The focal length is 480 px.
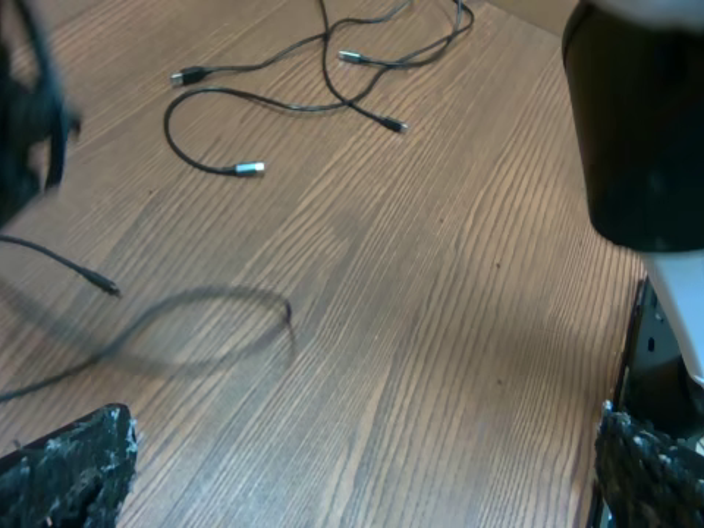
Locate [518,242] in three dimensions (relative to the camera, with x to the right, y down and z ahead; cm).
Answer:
(18.6, -2.4, 52.5)

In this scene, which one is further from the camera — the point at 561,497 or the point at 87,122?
the point at 87,122

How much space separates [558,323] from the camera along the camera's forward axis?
48.0 centimetres

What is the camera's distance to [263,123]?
0.56 meters

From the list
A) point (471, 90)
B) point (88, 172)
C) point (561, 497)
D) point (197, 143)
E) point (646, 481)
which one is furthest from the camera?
point (471, 90)

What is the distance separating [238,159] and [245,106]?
0.08 metres

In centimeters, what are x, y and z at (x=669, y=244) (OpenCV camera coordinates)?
(10.7, -0.7, 15.5)

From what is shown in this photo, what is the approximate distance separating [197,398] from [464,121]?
1.501 feet

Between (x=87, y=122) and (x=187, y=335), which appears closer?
(x=187, y=335)

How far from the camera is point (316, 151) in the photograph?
54.7cm

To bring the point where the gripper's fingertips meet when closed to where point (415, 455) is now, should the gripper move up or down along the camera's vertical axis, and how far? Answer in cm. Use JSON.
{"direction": "down", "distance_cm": 12.6}

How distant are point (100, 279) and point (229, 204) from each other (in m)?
0.14

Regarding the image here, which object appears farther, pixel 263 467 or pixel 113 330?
pixel 113 330

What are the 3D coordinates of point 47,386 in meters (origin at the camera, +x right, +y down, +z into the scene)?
(-0.238, 0.096, 0.381)

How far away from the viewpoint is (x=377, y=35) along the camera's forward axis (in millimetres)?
676

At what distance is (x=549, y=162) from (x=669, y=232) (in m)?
0.49

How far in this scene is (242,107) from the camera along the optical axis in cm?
56.4

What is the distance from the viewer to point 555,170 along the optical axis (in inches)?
23.32

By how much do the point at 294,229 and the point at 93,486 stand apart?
413 millimetres

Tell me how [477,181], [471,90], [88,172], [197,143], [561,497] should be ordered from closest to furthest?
[561,497], [88,172], [197,143], [477,181], [471,90]

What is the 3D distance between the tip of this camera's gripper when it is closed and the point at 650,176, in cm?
11.6

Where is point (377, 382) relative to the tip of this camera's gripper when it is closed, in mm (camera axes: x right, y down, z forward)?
(20, 71, 327)

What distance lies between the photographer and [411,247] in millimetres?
500

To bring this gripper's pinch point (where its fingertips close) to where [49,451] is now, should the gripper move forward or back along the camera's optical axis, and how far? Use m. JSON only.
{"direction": "back", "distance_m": 0.020}

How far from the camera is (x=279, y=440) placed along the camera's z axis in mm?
385

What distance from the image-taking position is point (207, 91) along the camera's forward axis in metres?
0.57

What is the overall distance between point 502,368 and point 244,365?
0.24 metres
